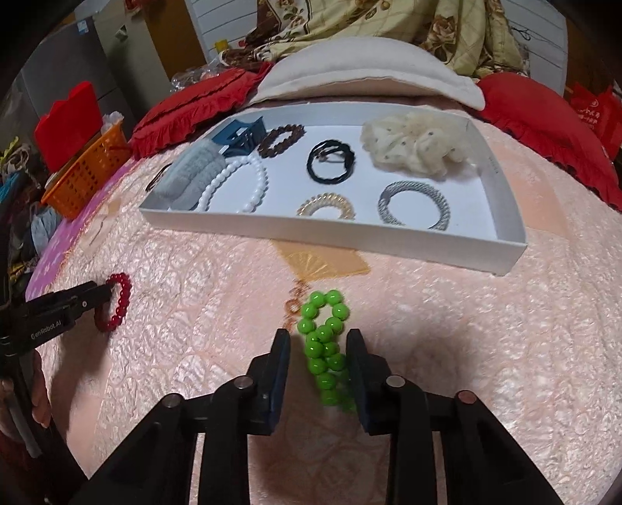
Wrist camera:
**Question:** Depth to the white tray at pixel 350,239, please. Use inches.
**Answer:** 5.8 inches

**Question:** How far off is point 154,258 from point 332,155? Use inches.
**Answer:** 8.0 inches

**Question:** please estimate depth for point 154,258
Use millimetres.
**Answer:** 194 millimetres

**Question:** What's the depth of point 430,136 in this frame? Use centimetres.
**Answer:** 15.3 centimetres

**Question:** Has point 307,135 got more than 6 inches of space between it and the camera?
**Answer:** Yes

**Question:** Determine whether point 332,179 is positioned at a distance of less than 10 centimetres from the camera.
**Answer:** No

